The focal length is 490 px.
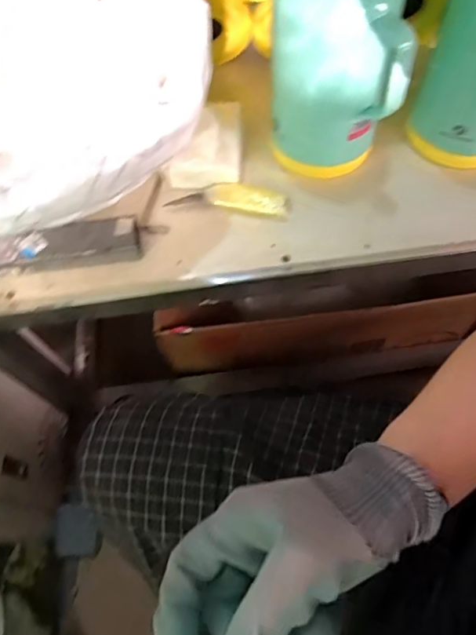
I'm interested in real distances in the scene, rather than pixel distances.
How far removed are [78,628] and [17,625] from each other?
9.43 inches

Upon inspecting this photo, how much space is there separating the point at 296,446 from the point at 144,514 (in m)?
0.140

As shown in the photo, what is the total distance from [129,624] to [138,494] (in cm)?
53.1

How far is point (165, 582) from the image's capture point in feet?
0.917

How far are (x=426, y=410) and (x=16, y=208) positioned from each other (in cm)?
35.5

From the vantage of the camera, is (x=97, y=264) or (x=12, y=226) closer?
(x=12, y=226)

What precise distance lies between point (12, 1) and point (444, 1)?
1.564 feet

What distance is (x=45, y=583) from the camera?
931mm

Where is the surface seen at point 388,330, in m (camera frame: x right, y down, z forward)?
(0.272, 0.022, 0.896)

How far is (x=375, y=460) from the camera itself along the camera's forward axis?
29.5cm

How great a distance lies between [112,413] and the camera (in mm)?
461

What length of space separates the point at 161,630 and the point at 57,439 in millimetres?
723

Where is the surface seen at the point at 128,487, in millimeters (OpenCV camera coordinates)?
(-91, 140, 425)

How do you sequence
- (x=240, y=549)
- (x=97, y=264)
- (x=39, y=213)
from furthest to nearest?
(x=97, y=264)
(x=39, y=213)
(x=240, y=549)

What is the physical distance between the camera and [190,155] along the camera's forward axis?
1.887ft

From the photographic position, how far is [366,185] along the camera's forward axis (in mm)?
613

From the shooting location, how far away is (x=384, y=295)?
779 mm

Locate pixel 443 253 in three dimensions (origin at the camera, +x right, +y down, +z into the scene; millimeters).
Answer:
(241, -76, 576)

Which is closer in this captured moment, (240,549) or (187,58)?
(240,549)

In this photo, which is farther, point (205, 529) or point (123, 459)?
point (123, 459)

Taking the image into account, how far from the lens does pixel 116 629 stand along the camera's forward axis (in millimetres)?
818

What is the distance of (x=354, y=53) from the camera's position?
456 millimetres

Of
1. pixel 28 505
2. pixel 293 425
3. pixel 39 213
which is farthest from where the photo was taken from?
pixel 28 505
